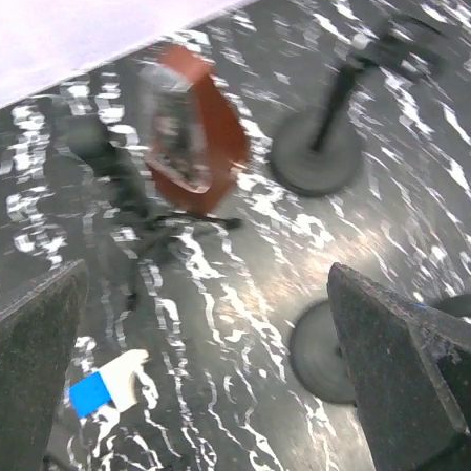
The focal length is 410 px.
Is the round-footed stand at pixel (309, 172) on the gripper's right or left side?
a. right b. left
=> a
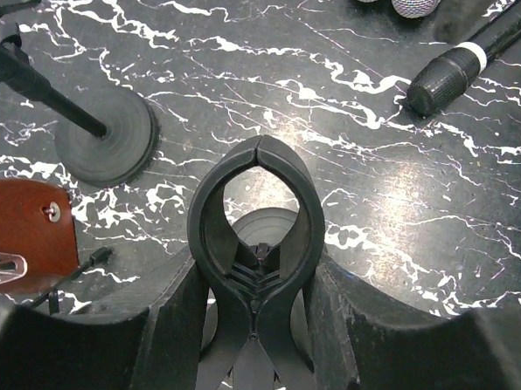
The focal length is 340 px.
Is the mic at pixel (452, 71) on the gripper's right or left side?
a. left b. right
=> b
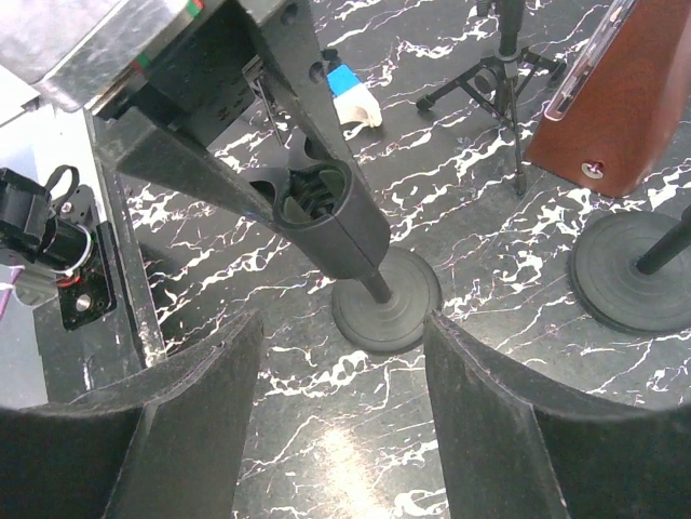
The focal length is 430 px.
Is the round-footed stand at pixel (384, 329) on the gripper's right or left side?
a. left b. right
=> b
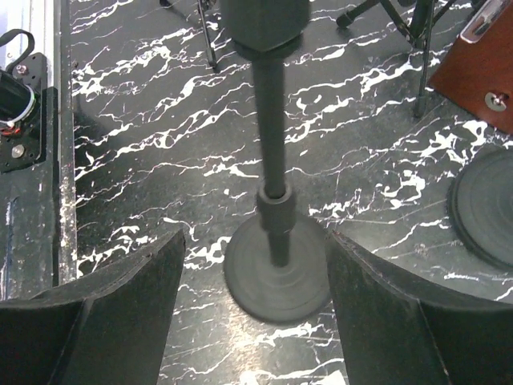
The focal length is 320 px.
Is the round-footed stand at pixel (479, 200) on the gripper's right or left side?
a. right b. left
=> a
